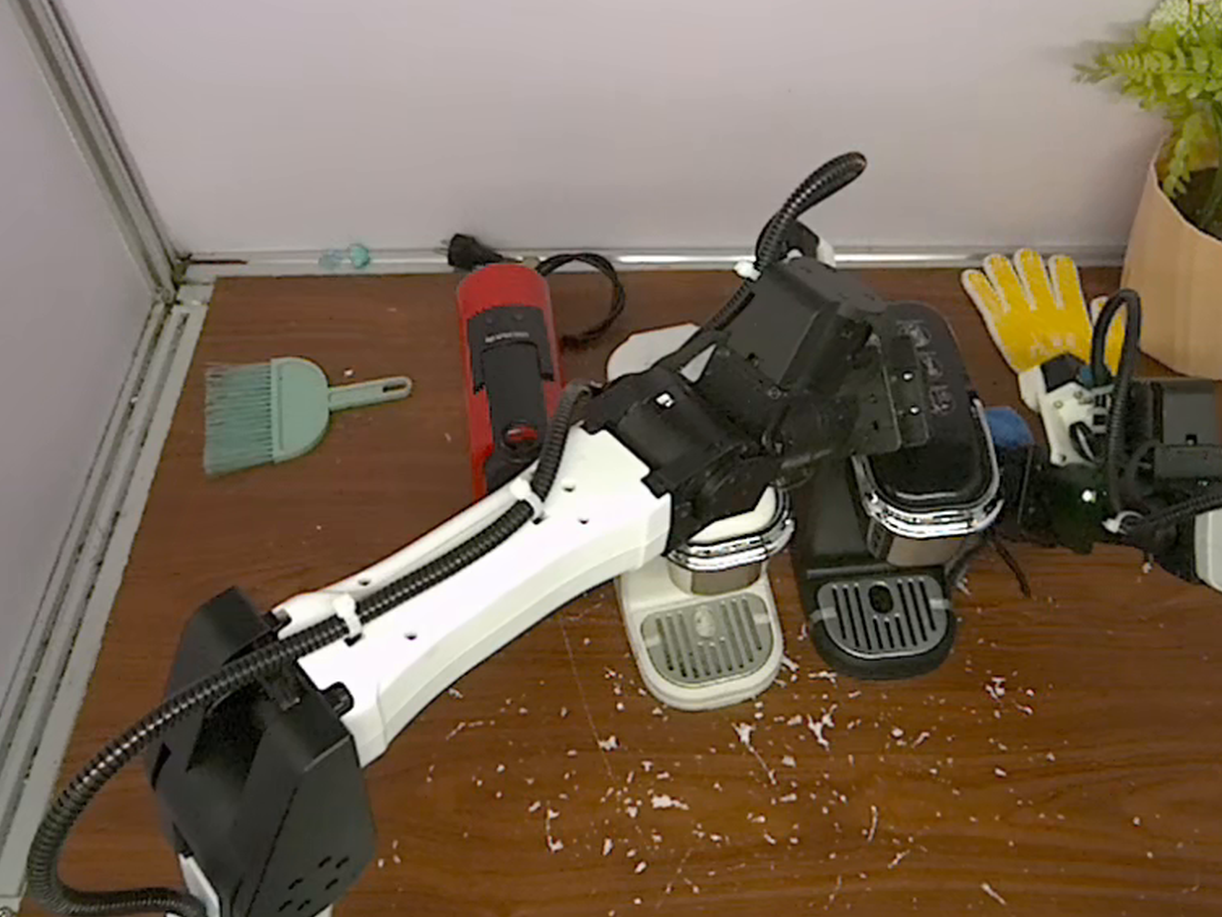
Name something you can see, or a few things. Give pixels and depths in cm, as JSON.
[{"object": "red coffee machine", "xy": [512, 333], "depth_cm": 91.3}, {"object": "black power cord", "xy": [461, 250], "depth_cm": 124.6}]
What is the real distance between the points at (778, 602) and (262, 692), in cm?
52.0
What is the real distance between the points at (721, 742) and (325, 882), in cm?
45.9
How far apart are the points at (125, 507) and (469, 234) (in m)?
0.435
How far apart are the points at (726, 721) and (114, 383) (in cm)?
71.9
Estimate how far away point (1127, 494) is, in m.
0.776
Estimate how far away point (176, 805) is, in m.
0.505
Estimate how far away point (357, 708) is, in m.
0.463
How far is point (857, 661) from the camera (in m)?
0.928
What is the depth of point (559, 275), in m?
1.195
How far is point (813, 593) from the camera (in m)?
0.965
